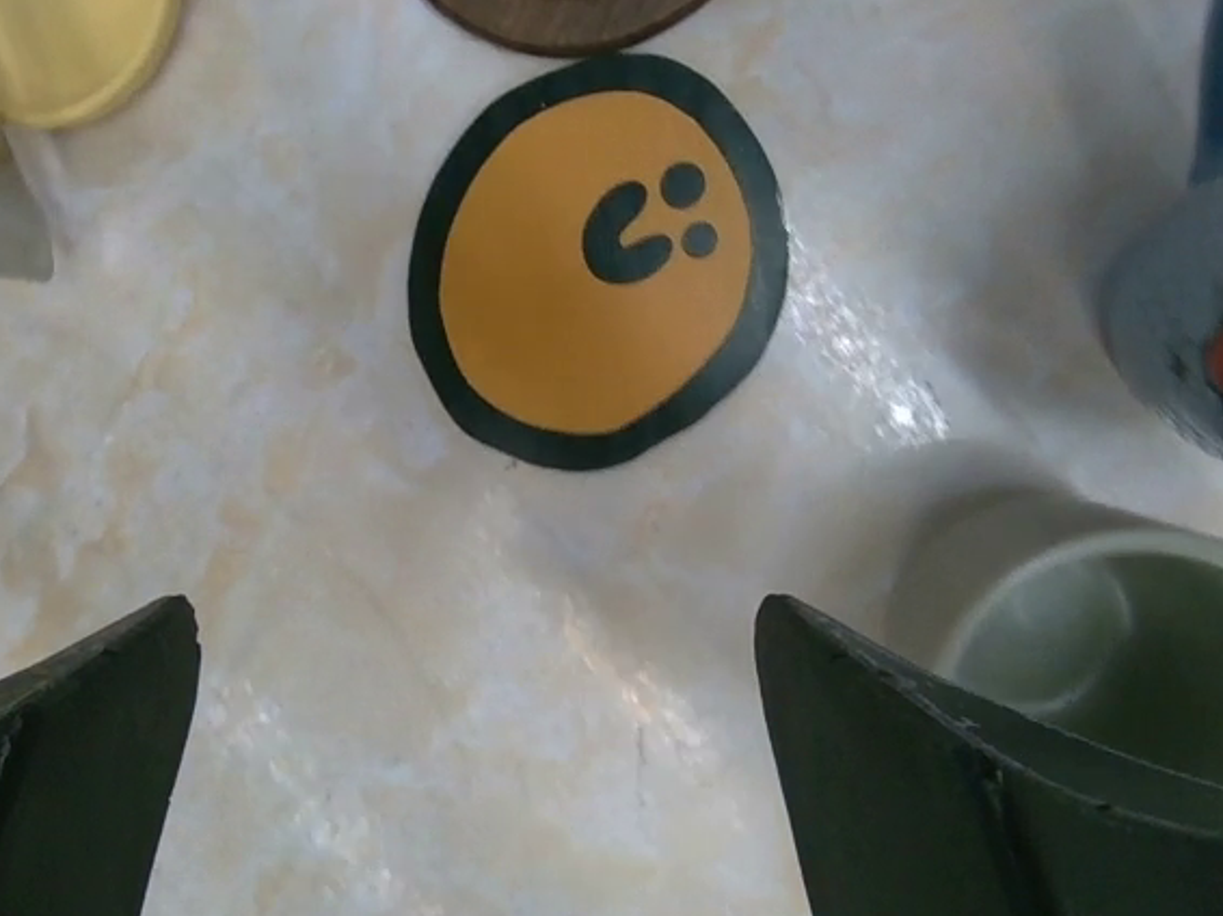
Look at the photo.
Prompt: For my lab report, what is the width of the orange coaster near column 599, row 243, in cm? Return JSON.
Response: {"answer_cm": 8.7}

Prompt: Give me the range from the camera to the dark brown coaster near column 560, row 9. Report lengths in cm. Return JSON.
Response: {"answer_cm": 19.5}

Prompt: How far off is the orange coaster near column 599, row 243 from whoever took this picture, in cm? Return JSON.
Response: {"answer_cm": 20.7}

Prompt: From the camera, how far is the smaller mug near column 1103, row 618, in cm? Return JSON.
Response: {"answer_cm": 19.9}

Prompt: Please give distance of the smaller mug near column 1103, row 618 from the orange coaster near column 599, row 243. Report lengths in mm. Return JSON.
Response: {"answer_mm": 136}

